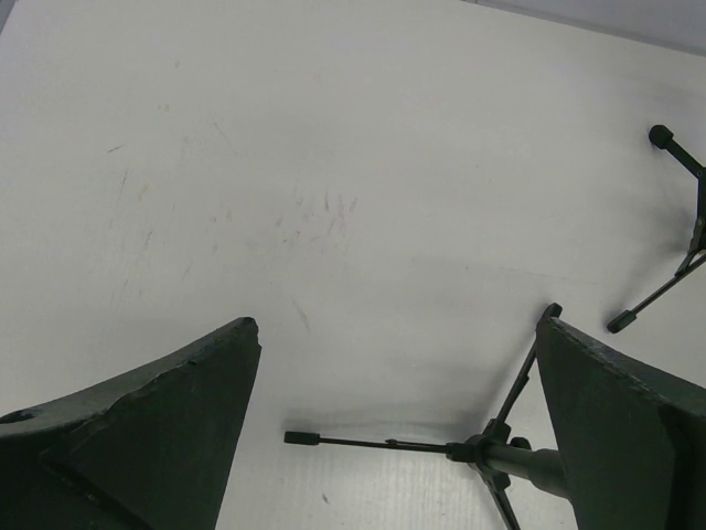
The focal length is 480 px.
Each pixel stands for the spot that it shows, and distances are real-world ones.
Going straight from point [179, 204] to point [256, 269] covers 0.079 m.
Depth comparison of point [451, 499] and point [374, 114]: the farther is point [374, 114].
Point [448, 60] appears at a camera distance of 0.419 m.
